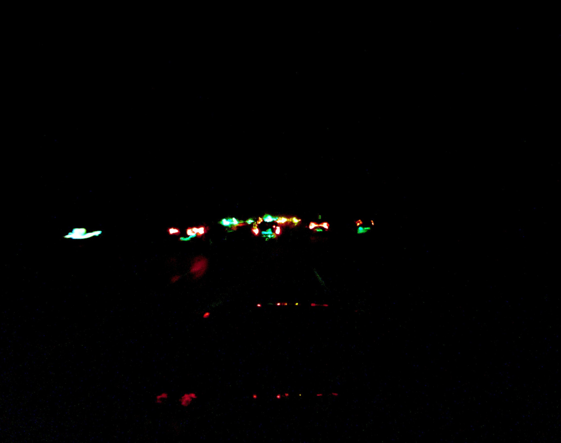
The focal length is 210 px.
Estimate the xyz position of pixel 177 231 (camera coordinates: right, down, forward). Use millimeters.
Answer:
(-4440, 471, 8693)

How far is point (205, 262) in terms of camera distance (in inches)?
287

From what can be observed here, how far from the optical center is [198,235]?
29.3 feet

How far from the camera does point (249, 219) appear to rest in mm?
11390

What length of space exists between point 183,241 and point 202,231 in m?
0.85

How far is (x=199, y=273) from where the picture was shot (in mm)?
5867

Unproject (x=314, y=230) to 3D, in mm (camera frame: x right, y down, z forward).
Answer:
(2537, 860, 17478)

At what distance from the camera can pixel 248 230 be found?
11.5 m

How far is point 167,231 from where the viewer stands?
861cm

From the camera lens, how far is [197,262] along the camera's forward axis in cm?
722

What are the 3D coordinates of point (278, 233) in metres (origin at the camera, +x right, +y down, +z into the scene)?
(-0.33, 0.75, 11.60)

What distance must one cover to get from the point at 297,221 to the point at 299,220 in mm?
659

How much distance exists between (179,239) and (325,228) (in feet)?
38.7

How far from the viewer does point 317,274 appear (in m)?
5.52

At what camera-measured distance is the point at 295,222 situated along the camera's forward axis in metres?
67.9
